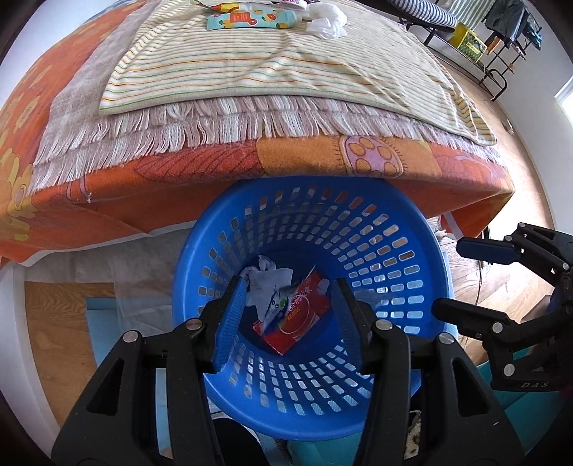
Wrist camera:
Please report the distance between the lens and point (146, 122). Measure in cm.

approx. 11.2 centimeters

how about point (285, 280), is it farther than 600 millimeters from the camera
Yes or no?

no

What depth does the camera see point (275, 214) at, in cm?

approx. 25.8 centimeters

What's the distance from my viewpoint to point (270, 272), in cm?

approx. 34.9 centimeters

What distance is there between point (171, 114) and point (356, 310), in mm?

approx. 155 millimeters

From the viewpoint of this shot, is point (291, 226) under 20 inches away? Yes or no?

yes

